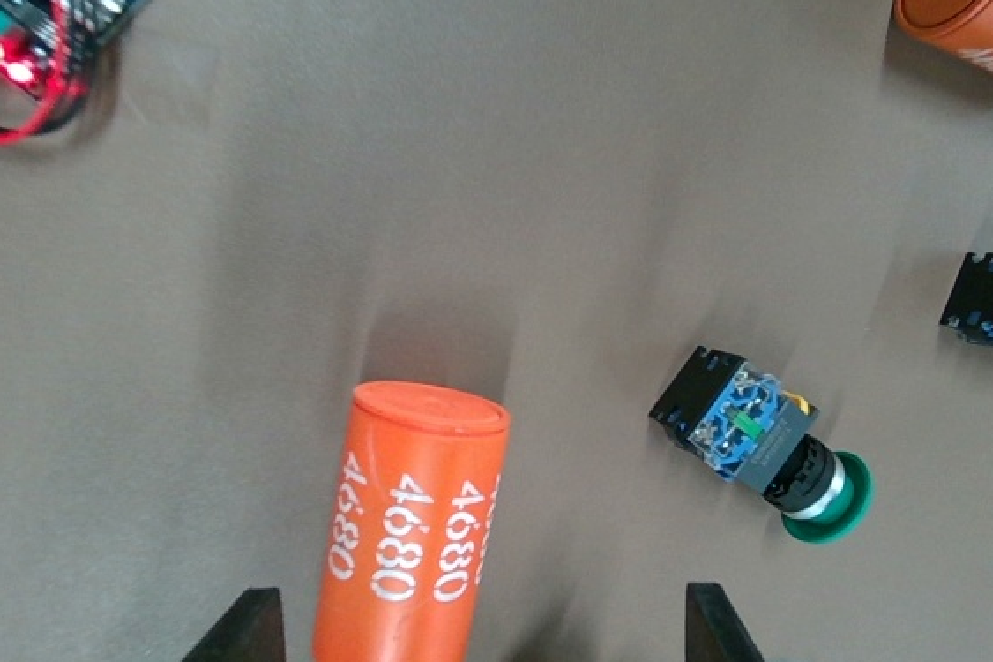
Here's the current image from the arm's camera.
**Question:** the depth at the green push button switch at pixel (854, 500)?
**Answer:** ~248 millimetres

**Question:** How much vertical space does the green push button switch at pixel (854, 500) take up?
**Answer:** ~32 millimetres

